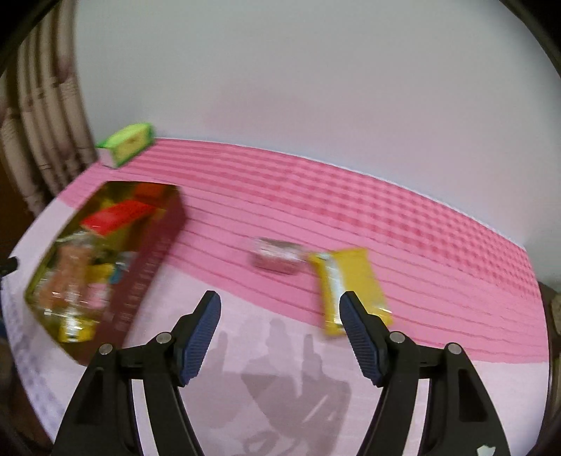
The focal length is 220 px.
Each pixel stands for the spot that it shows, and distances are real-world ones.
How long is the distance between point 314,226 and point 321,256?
66mm

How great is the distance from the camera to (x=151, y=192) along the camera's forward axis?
25.6 cm

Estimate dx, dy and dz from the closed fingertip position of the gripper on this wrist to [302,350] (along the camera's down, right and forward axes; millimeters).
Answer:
(61, 19, 40)

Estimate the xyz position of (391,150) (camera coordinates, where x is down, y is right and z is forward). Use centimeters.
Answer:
(-15.1, 19.4, 31.7)

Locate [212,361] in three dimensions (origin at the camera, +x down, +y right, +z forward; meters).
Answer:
(0.106, -0.057, 0.157)

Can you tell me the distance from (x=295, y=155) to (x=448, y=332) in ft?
1.242

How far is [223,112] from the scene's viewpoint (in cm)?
37.6

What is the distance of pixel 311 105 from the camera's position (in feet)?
1.039

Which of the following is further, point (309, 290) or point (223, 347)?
point (309, 290)

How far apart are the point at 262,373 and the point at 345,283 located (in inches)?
4.30

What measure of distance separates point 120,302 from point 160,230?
88 mm

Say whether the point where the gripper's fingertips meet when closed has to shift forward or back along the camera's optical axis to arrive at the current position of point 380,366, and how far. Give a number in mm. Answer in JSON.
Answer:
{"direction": "back", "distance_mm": 68}

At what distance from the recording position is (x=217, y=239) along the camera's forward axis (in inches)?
9.77

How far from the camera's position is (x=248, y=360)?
0.161m

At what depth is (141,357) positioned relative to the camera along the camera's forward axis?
62 millimetres

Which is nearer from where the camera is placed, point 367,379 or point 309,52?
point 367,379

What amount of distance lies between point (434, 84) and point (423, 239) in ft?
0.821

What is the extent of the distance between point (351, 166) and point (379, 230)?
0.515ft

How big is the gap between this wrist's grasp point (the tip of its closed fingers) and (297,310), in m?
0.074

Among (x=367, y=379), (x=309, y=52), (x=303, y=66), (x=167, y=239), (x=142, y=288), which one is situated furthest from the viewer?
(x=303, y=66)

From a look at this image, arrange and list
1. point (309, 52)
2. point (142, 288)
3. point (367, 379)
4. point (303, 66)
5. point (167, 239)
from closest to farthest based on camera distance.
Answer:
1. point (367, 379)
2. point (142, 288)
3. point (167, 239)
4. point (309, 52)
5. point (303, 66)

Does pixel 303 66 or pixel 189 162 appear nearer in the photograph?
pixel 303 66

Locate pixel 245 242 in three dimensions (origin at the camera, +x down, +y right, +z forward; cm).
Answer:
(0.6, -3.8, 24.7)

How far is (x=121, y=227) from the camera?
21.5 centimetres

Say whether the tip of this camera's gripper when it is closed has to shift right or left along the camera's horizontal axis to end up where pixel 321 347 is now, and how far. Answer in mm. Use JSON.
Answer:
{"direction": "right", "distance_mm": 36}

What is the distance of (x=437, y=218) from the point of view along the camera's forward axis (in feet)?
0.965

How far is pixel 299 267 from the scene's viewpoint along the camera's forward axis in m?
0.204
